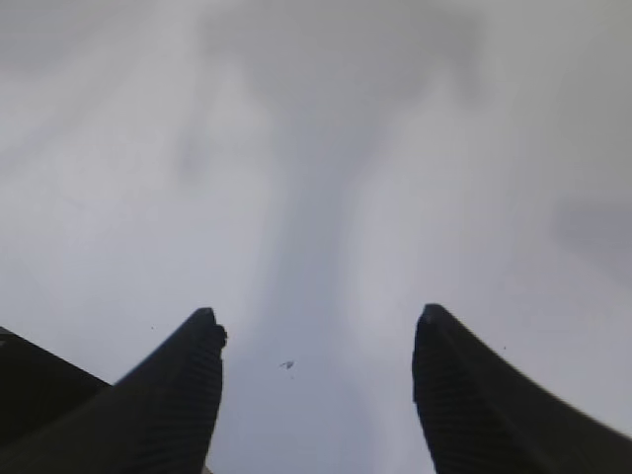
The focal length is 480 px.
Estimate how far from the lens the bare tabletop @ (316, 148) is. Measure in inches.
Around 12.0 in.
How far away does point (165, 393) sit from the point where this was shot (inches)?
Around 3.2 in.
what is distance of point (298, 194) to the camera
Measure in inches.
Around 12.2 in.
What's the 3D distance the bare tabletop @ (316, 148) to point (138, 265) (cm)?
Around 14.0 cm.
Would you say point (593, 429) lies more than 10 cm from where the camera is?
No.
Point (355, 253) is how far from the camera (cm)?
Around 31.2 cm.
